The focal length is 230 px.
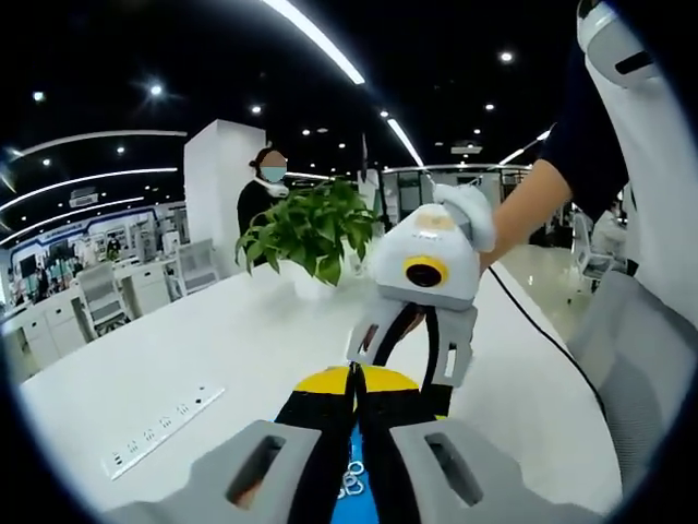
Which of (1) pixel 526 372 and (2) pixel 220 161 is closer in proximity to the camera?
(1) pixel 526 372

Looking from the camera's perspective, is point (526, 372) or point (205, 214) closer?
point (526, 372)

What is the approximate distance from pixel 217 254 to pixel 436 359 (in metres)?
3.237

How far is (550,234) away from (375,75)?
4859 mm

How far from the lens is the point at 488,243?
13.7 cm

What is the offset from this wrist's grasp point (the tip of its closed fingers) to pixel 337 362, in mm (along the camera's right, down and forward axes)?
(-31, 114, 253)

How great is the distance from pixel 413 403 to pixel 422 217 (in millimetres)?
109

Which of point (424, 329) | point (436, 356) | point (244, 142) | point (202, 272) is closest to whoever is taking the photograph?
point (436, 356)

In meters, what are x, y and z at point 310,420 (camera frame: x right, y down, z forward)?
(-0.014, 0.051, 0.061)

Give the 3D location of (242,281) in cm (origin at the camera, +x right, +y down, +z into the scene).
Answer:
(-48.4, 8.1, 92.4)

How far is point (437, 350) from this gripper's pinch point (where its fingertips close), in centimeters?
6.5

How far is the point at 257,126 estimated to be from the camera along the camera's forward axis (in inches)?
123.77

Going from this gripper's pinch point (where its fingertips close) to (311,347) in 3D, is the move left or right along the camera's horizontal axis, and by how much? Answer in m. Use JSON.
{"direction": "left", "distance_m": 0.085}

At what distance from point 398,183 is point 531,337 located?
5.488m

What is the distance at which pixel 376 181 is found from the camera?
2.015 meters

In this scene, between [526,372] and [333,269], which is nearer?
[526,372]

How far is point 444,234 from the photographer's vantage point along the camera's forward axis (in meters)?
0.127

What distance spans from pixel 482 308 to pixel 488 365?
0.708 ft

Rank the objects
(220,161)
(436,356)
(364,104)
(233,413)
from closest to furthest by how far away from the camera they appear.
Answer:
(436,356) < (233,413) < (220,161) < (364,104)

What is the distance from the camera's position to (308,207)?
0.596 m

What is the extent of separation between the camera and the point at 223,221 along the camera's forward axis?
267.0 centimetres

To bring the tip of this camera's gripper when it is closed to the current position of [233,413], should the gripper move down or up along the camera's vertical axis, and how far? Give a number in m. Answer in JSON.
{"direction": "down", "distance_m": 0.157}

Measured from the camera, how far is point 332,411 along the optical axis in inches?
2.70

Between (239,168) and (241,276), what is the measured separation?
2.606 m

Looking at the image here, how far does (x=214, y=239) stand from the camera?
107.86 inches

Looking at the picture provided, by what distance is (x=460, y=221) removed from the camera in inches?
5.35

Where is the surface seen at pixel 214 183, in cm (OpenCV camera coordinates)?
(-187.3, -105.6, 256.5)
